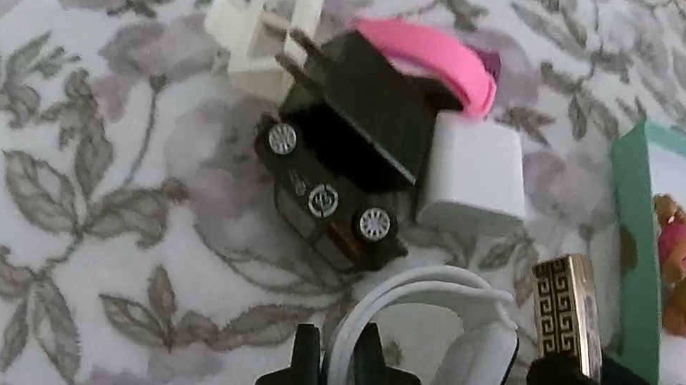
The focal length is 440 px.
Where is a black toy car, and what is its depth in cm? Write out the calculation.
Position in the image: (338, 220)
Edges: (255, 146), (389, 261)
Span in the image = √((389 − 255)² + (261 − 146)²) = 177 px
True span ≈ 6.3 cm
Depth = focal length × true span ÷ span in the image = 440 × 6.3 ÷ 177 = 15.7 cm
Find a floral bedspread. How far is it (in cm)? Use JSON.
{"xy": [30, 252], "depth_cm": 15.4}
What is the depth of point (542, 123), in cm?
21.0
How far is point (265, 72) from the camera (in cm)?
16.8
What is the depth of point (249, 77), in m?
0.173
